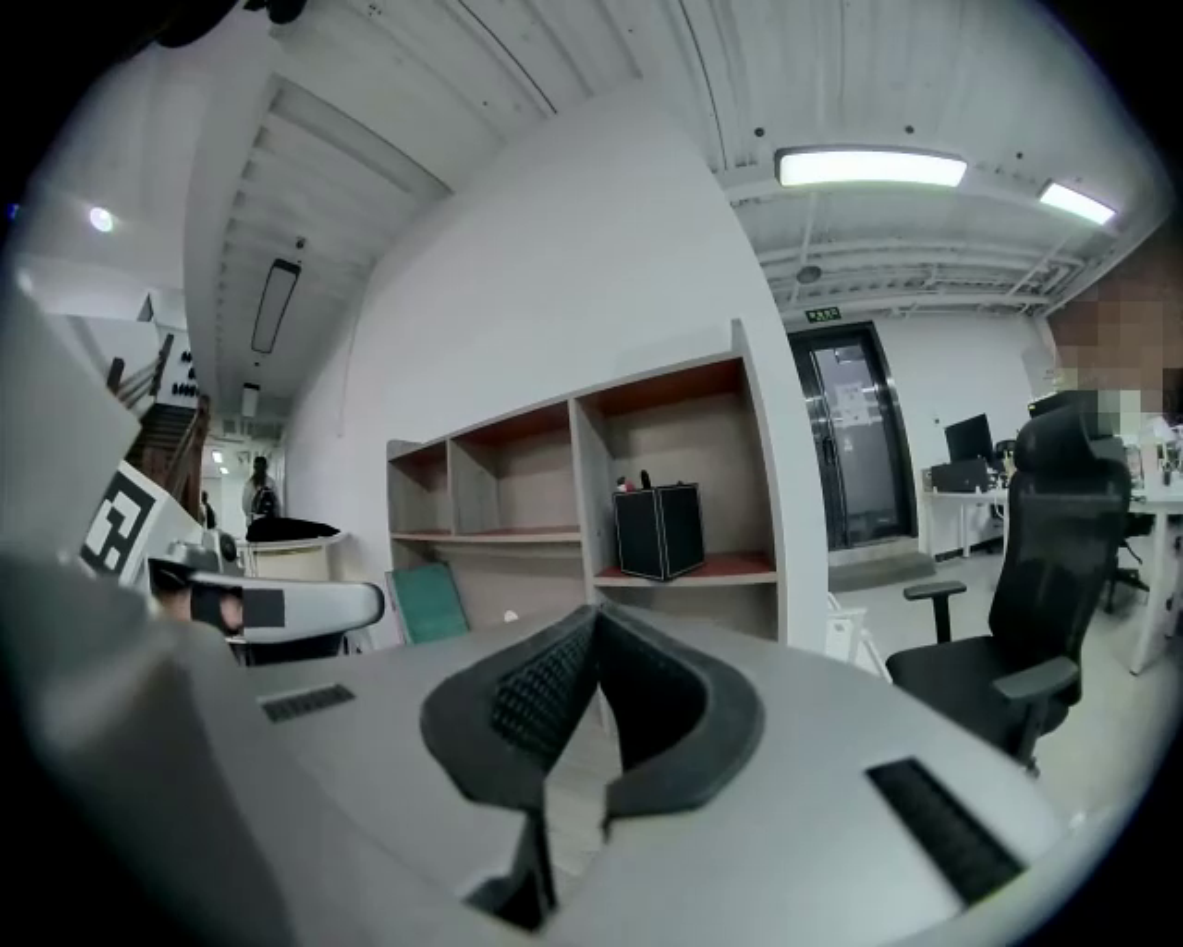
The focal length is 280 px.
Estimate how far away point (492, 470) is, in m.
0.640
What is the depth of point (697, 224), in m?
0.469
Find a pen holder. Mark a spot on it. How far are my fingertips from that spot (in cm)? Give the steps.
Where the fingertips would meet: at (581, 600), depth ≈ 10.7 cm
Pen holder: at (660, 531), depth ≈ 32.5 cm
Forward = object depth - fingertip depth = 32.5 - 10.7 = 21.8 cm
Right of the fingertips ≈ 8.1 cm
Down from the fingertips ≈ 2.1 cm
Straight-line distance = √(forward² + right² + down²) = √(21.8² + 8.1² + 2.1²) = 23.4 cm
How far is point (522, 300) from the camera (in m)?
0.659
